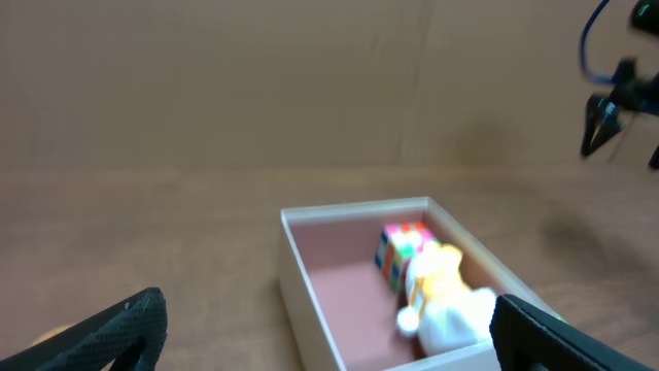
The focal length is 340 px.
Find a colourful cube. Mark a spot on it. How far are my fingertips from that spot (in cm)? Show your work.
Where the fingertips would meet: at (326, 305), depth ~ 9.5 cm
Colourful cube: at (406, 237), depth ~ 38.8 cm
Forward = object depth - fingertip depth = 38.8 - 9.5 = 29.3 cm
Right of the fingertips ~ 8.9 cm
Down from the fingertips ~ 2.5 cm
Total distance = sqrt(forward**2 + right**2 + down**2) = sqrt(29.3**2 + 8.9**2 + 2.5**2) = 30.7 cm
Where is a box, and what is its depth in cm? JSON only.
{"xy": [340, 299], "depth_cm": 36.7}
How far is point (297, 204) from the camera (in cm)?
52.6
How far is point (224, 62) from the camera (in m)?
0.522
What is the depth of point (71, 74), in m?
0.472
